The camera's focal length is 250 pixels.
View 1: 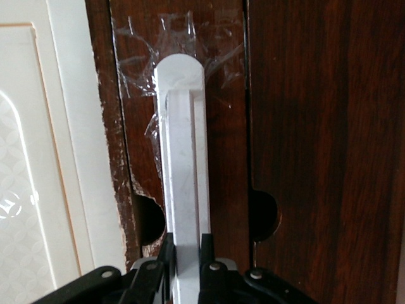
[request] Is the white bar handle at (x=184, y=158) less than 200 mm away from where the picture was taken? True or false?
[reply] true
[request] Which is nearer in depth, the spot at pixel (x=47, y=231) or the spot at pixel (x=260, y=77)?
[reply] the spot at pixel (x=260, y=77)
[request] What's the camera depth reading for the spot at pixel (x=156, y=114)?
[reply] 156 mm
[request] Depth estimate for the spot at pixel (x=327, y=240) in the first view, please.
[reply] 181 mm
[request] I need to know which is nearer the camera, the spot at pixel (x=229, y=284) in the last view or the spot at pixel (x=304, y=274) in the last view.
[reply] the spot at pixel (x=229, y=284) in the last view
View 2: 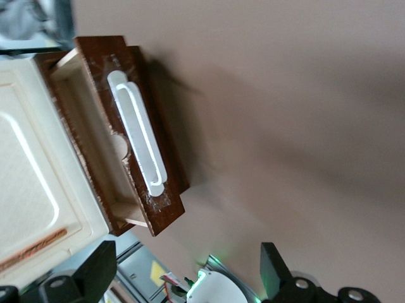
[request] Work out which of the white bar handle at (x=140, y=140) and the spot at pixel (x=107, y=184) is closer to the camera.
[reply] the white bar handle at (x=140, y=140)
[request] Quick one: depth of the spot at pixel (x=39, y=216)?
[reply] 398 mm
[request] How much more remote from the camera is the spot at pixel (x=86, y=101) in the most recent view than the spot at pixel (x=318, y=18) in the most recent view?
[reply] 130 mm
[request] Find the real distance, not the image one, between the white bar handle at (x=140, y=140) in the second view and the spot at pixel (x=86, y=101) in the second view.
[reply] 140 mm
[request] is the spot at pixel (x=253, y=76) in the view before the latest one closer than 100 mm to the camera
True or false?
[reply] false
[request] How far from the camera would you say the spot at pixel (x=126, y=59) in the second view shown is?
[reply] 396 mm
